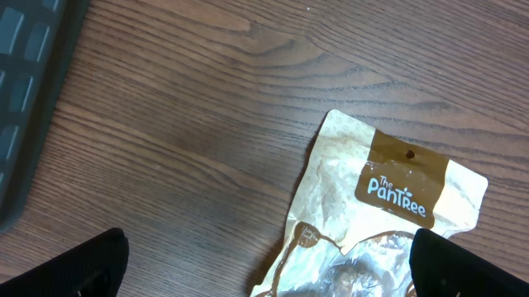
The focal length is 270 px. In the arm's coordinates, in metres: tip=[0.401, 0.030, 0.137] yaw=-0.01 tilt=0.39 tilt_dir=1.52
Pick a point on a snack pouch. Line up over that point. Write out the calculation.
Snack pouch: at (383, 189)
Where the gripper would land: (261, 177)
Offset right in the image ≈ 0.098 m
Offset up in the image ≈ -0.006 m
Image right, in the arm's axes = (cos(yaw), sin(yaw)) = (cos(-0.01), sin(-0.01)) = (1.000, -0.010)
Image up, in the arm's axes = (-sin(yaw), cos(yaw)) = (0.010, 1.000)
Move = offset right · image right + offset up · image up = 0.098 · (1.000, -0.010) + (-0.006) · (0.010, 1.000) = (0.098, -0.007) m
New position = tip + move = (0.401, 0.030) + (0.098, -0.007) = (0.499, 0.023) m
Distance to move = √(0.098² + (-0.007)²) = 0.098 m
Lined up before the move (within 0.02 m)? 0.098 ≥ 0.02, so no
